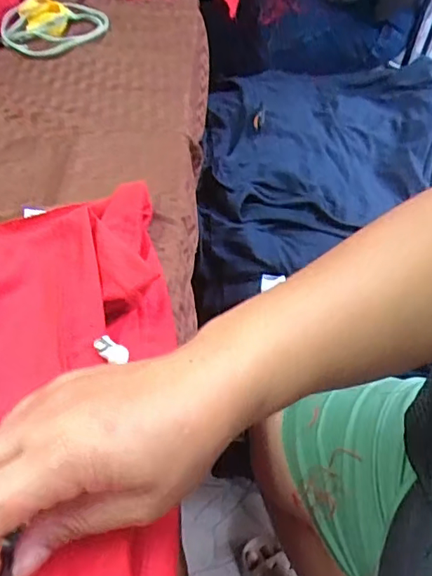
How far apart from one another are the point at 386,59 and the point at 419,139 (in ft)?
0.83

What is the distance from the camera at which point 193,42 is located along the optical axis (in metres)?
0.65

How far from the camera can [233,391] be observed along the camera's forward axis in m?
0.22

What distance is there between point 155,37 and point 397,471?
53.7 centimetres

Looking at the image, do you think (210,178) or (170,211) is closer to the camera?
(170,211)

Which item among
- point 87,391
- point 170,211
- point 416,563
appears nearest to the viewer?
point 87,391

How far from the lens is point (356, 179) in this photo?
31.48 inches

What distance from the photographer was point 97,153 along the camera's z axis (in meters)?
0.45

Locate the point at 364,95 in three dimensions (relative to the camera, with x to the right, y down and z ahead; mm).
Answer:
(252, -325, 918)

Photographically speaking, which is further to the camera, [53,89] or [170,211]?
[53,89]

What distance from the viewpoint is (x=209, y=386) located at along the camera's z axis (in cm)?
22.0

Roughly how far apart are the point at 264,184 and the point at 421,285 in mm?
432

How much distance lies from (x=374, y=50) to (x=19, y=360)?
89.6 cm

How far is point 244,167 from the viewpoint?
0.69 m

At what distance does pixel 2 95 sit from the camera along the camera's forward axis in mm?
545

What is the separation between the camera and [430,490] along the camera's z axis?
30.6 centimetres

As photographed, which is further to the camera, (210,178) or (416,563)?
(210,178)

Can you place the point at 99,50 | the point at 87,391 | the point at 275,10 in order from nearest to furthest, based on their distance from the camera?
the point at 87,391 → the point at 99,50 → the point at 275,10

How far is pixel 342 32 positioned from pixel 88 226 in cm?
75.6

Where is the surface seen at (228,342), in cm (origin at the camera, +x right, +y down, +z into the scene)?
(0.6, 2.5, 23.7)

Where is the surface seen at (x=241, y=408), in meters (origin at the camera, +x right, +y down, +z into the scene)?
(0.011, 0.052, 0.220)

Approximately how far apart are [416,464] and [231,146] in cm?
48.9

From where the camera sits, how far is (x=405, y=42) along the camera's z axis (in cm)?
99.5
